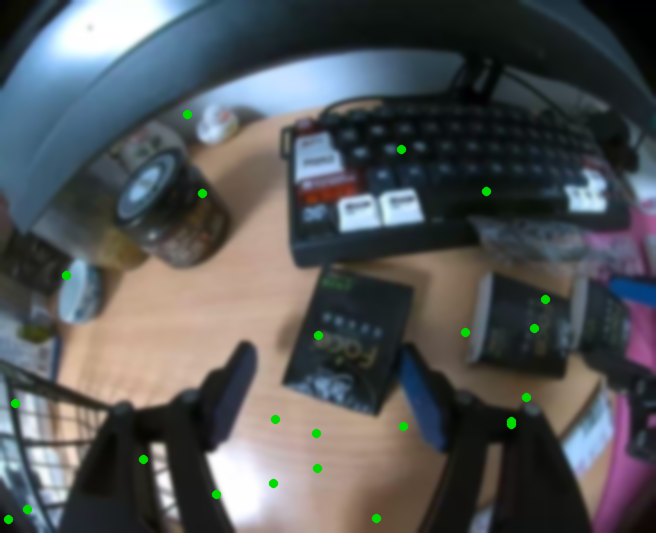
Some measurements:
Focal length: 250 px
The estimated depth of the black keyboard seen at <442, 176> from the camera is 12.4 cm.
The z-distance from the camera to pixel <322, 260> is 14.1 cm.
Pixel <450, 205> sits 12.2 cm from the camera.
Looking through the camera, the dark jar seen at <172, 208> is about 12.1 cm away.
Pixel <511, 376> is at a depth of 10.3 cm.
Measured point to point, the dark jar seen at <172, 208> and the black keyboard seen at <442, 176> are 15.4 cm apart.
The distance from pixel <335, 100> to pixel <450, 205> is 17.7 cm.
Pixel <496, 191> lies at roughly 11.7 cm from the camera.
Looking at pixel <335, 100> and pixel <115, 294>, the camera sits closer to pixel <115, 294>.
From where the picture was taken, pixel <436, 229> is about 12.4 cm away.
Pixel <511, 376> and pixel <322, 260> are 12.8 cm apart.
